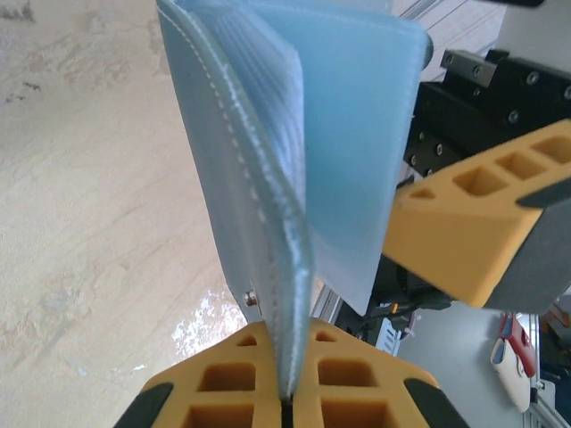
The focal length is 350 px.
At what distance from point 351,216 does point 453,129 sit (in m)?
0.107

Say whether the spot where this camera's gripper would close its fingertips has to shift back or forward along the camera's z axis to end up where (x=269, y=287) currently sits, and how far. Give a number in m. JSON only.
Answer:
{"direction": "back", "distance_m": 0.025}

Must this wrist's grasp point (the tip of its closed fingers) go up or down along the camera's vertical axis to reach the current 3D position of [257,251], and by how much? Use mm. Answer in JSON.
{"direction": "up", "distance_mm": 26}

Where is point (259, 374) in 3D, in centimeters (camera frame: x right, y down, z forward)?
(-0.4, 3.1, 6.6)

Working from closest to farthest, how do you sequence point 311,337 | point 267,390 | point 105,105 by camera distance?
point 267,390 < point 311,337 < point 105,105

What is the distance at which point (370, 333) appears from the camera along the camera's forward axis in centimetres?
47.6

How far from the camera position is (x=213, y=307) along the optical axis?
1.168 feet

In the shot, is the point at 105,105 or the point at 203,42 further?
the point at 105,105

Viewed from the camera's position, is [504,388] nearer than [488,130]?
No

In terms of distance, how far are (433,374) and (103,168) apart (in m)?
0.542

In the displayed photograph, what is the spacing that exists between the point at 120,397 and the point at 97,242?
0.433ft

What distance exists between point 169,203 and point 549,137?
12.80 inches

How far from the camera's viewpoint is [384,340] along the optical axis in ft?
1.613

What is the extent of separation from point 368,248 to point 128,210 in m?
0.289

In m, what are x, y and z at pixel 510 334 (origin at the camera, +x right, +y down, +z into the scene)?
(0.456, 0.245, 0.685)

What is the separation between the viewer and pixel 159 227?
346 mm

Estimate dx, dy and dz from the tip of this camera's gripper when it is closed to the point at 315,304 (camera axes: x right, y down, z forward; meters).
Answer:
(0.041, 0.081, 0.339)

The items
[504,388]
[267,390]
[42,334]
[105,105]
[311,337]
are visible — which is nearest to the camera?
[267,390]

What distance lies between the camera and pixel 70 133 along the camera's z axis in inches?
12.60

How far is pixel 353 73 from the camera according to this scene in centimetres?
7.5

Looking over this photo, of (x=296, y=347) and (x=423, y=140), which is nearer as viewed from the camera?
(x=296, y=347)

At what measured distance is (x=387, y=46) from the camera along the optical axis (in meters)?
0.069

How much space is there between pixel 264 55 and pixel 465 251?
0.229 ft

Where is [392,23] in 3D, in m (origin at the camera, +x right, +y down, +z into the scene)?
(0.021, -0.036, 0.067)

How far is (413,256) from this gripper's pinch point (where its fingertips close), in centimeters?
4.3

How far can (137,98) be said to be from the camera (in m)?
0.372

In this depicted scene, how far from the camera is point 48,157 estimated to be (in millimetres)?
303
